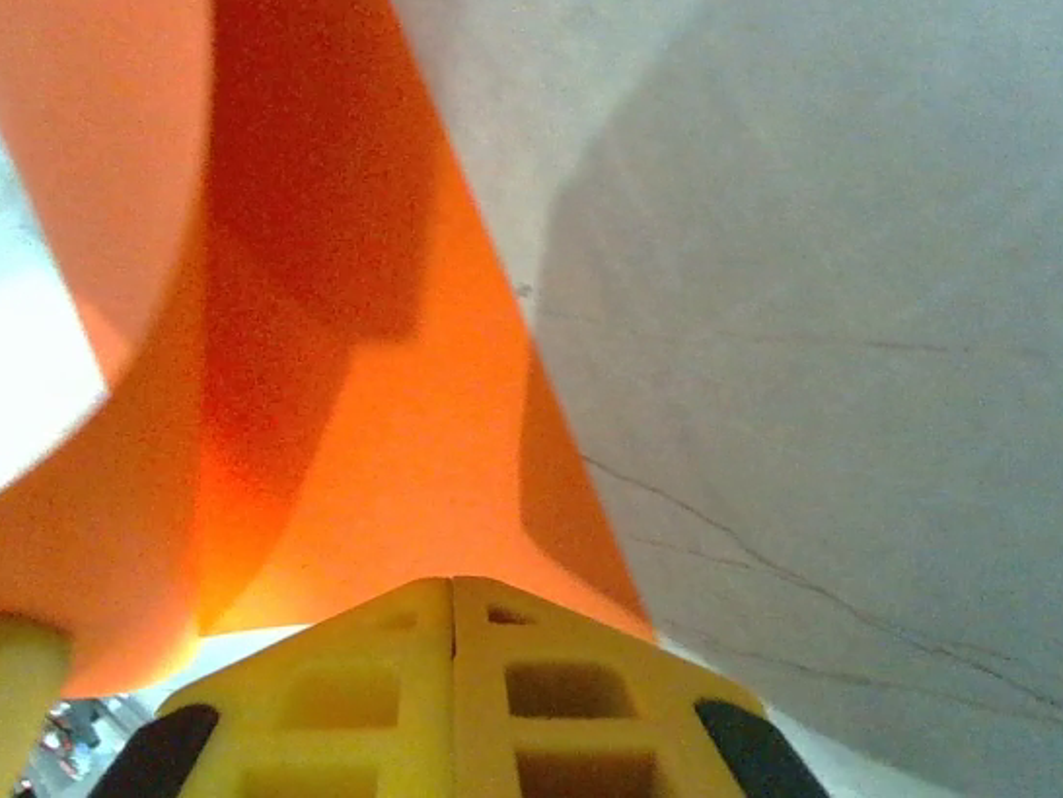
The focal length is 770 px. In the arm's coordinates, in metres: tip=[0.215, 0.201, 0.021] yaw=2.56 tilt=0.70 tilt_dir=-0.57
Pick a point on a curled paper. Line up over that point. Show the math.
Curled paper: at (355, 370)
Going straight down, the gripper lands at: (513, 565)
Offset right in the image ≈ -0.026 m
Offset up in the image ≈ 0.021 m
Image right, in the arm's axes = (cos(yaw), sin(yaw)) = (cos(2.56), sin(2.56)) = (-0.836, 0.549)
Image up, in the arm's axes = (-sin(yaw), cos(yaw)) = (-0.549, -0.836)
Move = offset right * image right + offset up * image up = -0.026 * (-0.836, 0.549) + 0.021 * (-0.549, -0.836) = (0.010, -0.032) m
New position = tip + move = (0.215, 0.201) + (0.010, -0.032) = (0.225, 0.169) m
Length of the move = sqrt(0.010^2 + (-0.032)^2) = 0.034 m
Lined up before moving (within 0.02 m)? 0.034 >= 0.02, so no
